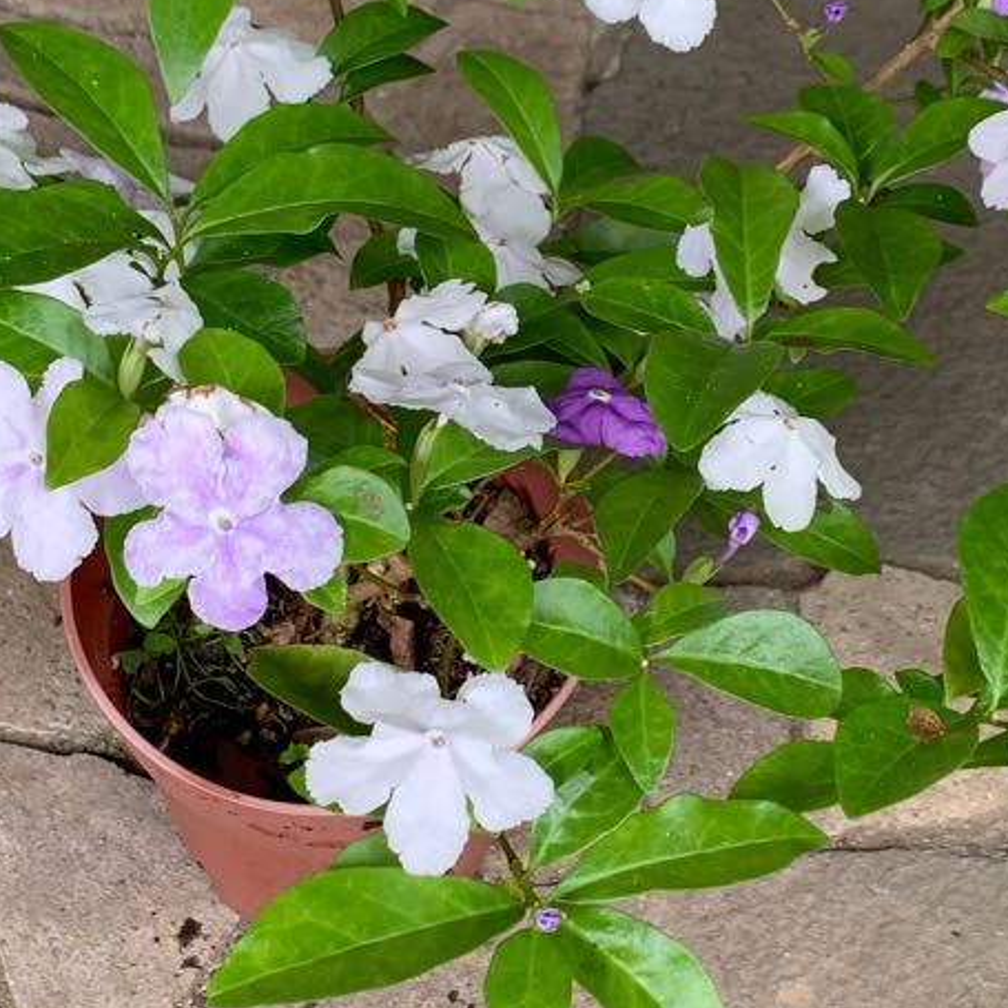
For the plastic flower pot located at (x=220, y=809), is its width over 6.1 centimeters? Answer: yes
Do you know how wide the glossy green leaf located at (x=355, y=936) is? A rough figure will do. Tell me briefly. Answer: Best guess: 3 centimeters.
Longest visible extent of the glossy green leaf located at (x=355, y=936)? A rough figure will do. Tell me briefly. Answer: Maybe 8 centimeters.
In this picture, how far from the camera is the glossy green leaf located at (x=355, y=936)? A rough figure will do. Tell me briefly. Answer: Looks like 79 centimeters.
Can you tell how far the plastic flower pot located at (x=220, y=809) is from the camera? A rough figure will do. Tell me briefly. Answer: 98 centimeters from the camera.
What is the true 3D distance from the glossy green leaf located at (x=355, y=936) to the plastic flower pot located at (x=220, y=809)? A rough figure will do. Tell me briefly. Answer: Close to 20 centimeters.
